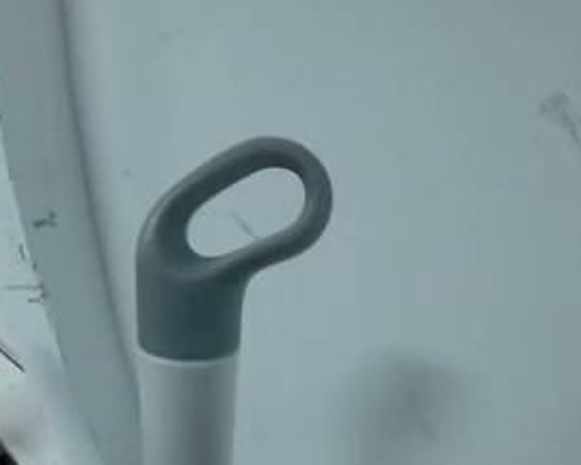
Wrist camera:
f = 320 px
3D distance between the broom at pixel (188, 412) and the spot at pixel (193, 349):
1.5 cm
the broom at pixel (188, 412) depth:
6.2 cm
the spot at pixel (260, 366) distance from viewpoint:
13.7 cm
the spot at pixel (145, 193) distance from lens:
15.1 cm
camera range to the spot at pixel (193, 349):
6.3 cm
